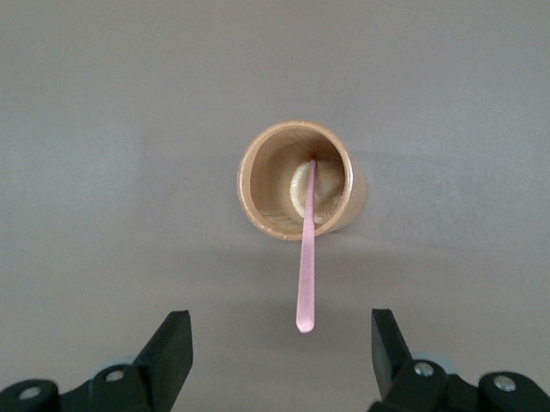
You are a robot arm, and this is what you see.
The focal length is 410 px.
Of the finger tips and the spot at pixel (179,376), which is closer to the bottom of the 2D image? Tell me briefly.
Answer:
The spot at pixel (179,376) is nearer the bottom of the 2D image than the finger tips.
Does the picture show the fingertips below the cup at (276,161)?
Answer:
Yes.
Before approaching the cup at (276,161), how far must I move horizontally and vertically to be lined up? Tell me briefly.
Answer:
Roughly 14mm to the left and 51mm up.
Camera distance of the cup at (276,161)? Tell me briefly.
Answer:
Somewhere near 342mm.
